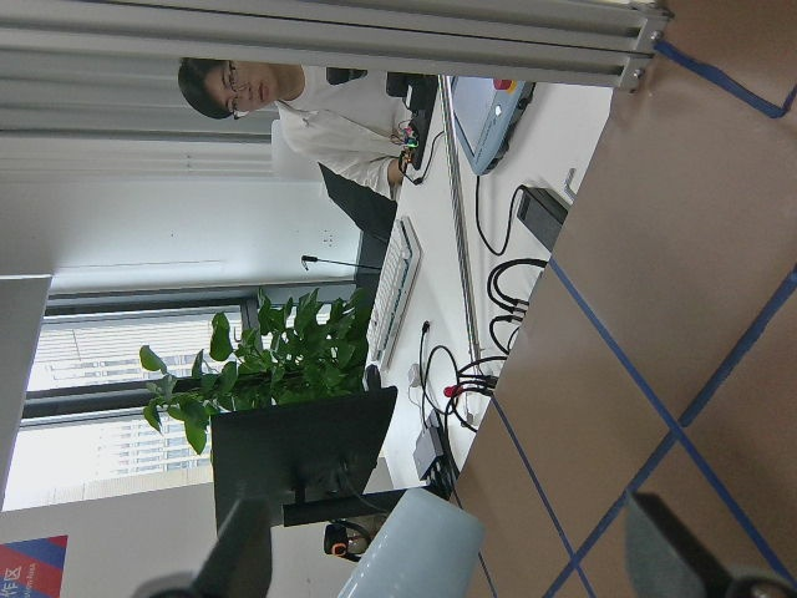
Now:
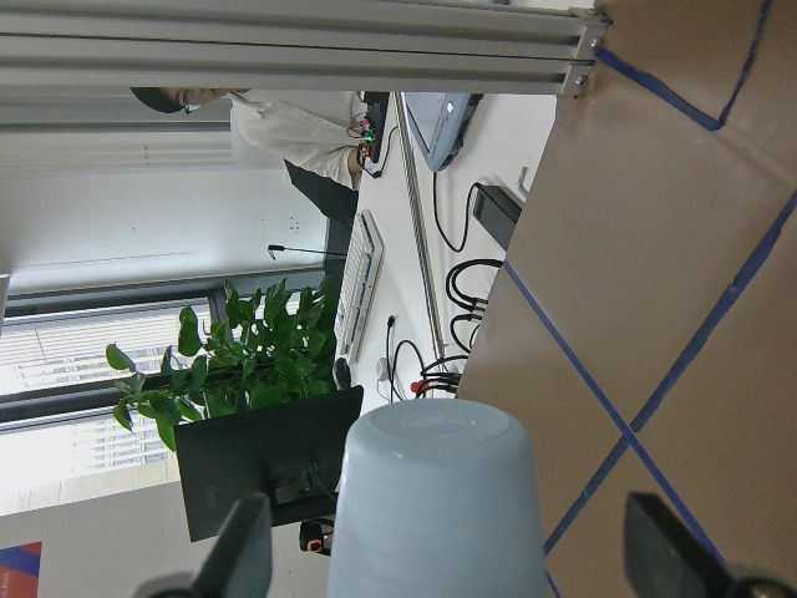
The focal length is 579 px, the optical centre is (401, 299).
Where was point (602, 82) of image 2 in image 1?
[660, 75]
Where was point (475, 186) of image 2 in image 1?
[519, 188]
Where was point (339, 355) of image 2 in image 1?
[370, 362]
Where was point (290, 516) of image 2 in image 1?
[318, 515]
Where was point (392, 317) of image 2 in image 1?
[427, 322]
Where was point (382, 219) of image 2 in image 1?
[421, 226]
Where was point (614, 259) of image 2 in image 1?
[667, 252]
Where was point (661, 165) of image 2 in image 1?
[720, 154]
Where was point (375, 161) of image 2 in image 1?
[417, 168]
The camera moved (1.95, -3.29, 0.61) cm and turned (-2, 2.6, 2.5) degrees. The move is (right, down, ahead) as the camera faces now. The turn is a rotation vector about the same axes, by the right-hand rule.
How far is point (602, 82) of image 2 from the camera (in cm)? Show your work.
In image 1: (660, 75)
Lens distortion: small
Without the rotation = (660, 75) rotated by (2, -2.6, -2.5) degrees = (622, 45)
Shift in y = 45 - 82 = -37 px
Pixels from centre = 45 - 299 = -254 px
Depth = (focal length * move down - pixels from centre * move ahead) / shift = (579 * (-3.29) - (-254) * 0.61) / (-37) = (-1904.91 - (-154.94)) / (-37) = -1749.97 / (-37) = 47.3 cm
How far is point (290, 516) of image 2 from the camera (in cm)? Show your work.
In image 1: (318, 515)
Lens distortion: small
Without the rotation = (318, 515) rotated by (2, -2.6, -2.5) degrees = (301, 498)
Shift in y = 498 - 516 = -18 px
Pixels from centre = 498 - 299 = 199 px
Depth = (focal length * move down - pixels from centre * move ahead) / shift = (579 * (-3.29) - 199 * 0.61) / (-18) = (-1904.91 - 121.39) / (-18) = -2026.3 / (-18) = 112.6 cm
